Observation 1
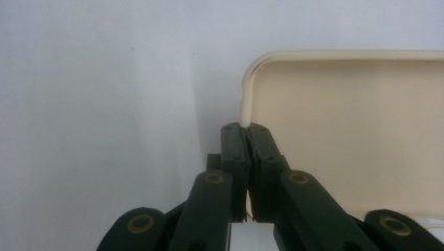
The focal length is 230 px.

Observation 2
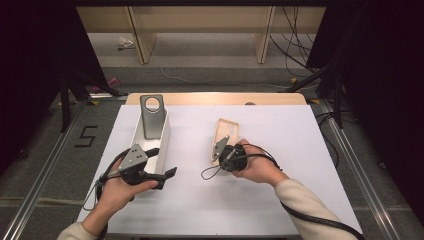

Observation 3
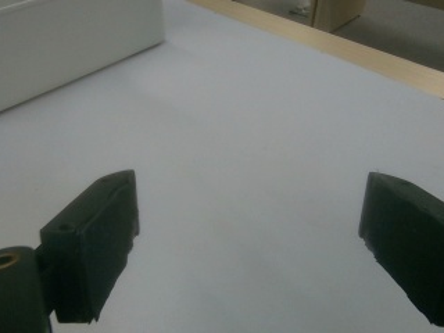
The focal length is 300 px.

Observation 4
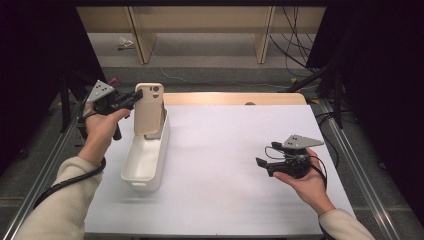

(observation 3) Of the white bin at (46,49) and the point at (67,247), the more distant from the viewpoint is the white bin at (46,49).
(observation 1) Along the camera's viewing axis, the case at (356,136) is 97 mm out.
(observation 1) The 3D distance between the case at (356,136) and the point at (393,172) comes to 25 mm.
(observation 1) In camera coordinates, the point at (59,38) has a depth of 132 mm.
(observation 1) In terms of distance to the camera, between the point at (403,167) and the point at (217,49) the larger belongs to the point at (217,49).
